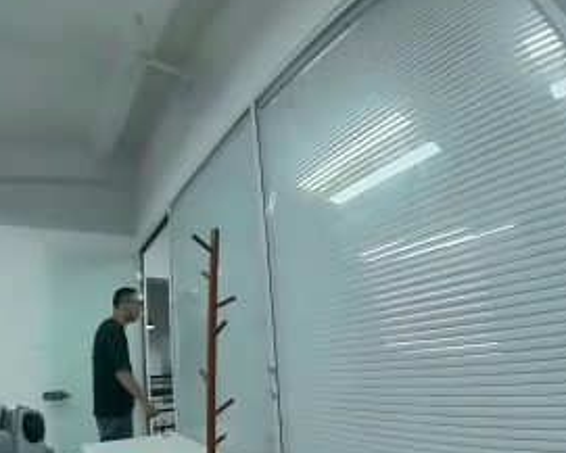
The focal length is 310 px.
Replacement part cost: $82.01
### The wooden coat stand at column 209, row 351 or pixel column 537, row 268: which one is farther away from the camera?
The farther one is the wooden coat stand at column 209, row 351.

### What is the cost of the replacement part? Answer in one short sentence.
The replacement part costs $82.01.

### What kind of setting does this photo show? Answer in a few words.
An indoor room with glass partitions

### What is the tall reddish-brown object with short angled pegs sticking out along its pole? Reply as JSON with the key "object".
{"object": "coat stand"}

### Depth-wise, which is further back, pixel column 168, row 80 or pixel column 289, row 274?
Pixel column 168, row 80, it's more distant.

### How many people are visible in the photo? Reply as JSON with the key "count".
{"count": 1}

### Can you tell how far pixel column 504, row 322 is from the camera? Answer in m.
Roughly 0.59 metres from the viewpoint.

